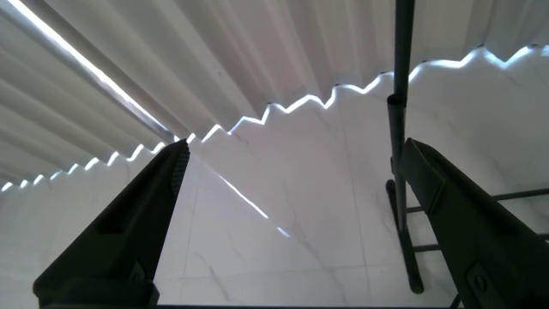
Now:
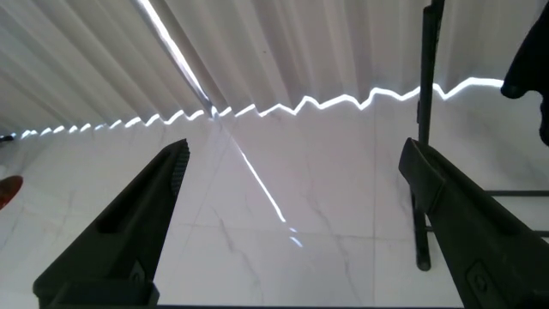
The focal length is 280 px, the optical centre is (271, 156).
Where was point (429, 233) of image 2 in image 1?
[417, 254]
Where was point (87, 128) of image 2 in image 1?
[40, 179]
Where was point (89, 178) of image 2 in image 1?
[57, 237]
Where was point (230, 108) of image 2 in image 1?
[193, 134]
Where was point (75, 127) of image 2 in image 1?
[25, 181]
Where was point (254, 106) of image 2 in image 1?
[219, 126]
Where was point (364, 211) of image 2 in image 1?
[351, 237]
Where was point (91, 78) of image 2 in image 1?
[30, 131]
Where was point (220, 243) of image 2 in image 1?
[214, 292]
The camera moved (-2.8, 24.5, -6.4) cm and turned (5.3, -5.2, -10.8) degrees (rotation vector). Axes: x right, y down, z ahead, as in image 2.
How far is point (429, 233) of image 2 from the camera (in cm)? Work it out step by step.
Match in image 1: (417, 254)
Lens distortion: small
Corrected for the turn = (417, 254) rotated by (-5.3, 5.2, 10.8) degrees = (432, 321)
Shift in y = 321 - 233 = 88 px
Pixels from centre = 321 - 156 = 165 px
Depth = (focal length * move down - pixels from centre * move ahead) / shift = (280 * 24.5 - 165 * (-6.4)) / 88 = (6860 - (-1056)) / 88 = 7916 / 88 = 90.0 cm
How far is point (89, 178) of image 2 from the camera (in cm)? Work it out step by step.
Match in image 1: (57, 237)
Lens distortion: small
Corrected for the turn = (57, 237) rotated by (-5.3, 5.2, 10.8) degrees = (77, 221)
Shift in y = 221 - 178 = 43 px
Pixels from centre = 221 - 156 = 65 px
Depth = (focal length * move down - pixels from centre * move ahead) / shift = (280 * 24.5 - 65 * (-6.4)) / 43 = (6860 - (-416)) / 43 = 7276 / 43 = 169.2 cm
